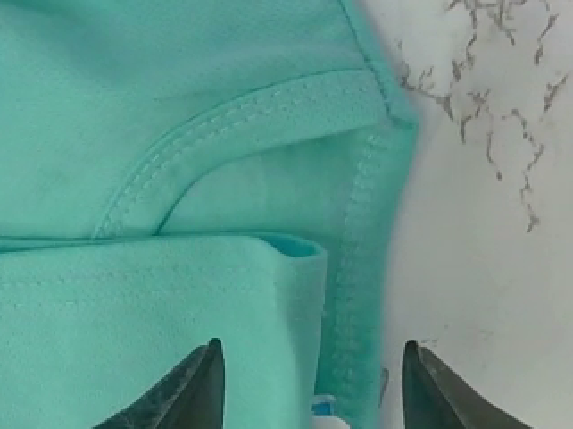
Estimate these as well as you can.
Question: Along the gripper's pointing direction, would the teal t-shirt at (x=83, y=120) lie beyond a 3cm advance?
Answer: Yes.

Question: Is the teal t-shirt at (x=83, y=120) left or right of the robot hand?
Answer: Left.

